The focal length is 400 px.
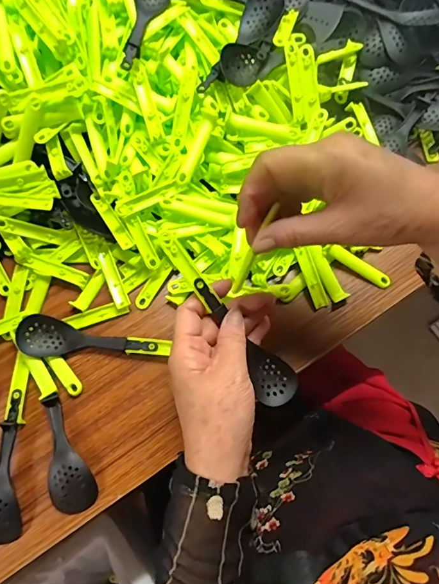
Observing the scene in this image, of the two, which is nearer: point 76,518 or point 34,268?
point 76,518

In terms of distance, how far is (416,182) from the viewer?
10.11 inches

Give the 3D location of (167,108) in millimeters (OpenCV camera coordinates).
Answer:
(-52, -183, 413)

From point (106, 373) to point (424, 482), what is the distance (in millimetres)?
310

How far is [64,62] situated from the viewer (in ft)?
1.324

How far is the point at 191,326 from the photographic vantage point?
322 mm

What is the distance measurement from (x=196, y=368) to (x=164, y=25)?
34.6cm

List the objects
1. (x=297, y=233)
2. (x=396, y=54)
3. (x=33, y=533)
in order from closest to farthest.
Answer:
(x=297, y=233) → (x=33, y=533) → (x=396, y=54)

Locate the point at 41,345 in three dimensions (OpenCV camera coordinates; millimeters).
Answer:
(-171, 52, 381)

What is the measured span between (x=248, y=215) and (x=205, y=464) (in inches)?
6.93

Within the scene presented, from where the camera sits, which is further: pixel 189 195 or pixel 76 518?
pixel 189 195

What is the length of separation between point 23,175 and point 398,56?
40.8 cm

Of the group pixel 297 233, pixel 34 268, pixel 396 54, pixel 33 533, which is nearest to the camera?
pixel 297 233

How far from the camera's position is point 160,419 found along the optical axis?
1.210ft

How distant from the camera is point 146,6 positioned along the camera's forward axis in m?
0.419

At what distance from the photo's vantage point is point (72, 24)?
0.398 m

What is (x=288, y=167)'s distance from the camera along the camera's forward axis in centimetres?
26.3

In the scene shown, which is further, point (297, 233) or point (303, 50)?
point (303, 50)

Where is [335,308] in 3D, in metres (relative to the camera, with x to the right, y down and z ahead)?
(0.115, 0.017, 0.402)

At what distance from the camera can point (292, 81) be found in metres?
0.419

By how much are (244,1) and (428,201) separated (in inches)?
12.64

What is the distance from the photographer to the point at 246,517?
11.17 inches

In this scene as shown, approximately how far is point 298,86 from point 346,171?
8.26 inches
